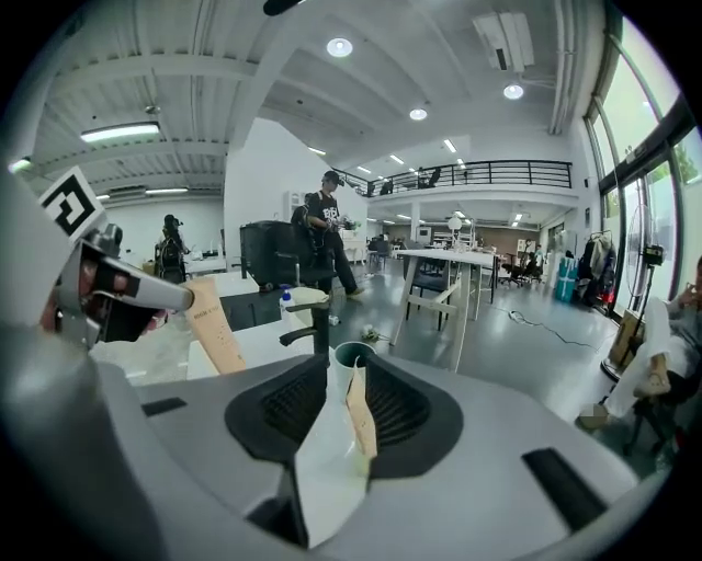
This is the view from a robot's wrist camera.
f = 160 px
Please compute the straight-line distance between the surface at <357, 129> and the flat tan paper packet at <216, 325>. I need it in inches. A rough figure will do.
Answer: About 305 in.
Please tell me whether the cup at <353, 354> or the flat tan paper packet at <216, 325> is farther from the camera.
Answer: The cup, it's more distant.
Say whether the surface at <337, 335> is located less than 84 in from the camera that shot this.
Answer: yes
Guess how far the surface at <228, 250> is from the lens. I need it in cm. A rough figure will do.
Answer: Its depth is about 230 cm.
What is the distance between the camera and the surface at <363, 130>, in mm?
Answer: Its depth is about 5289 mm.
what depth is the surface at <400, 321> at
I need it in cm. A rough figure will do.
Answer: Maybe 116 cm.
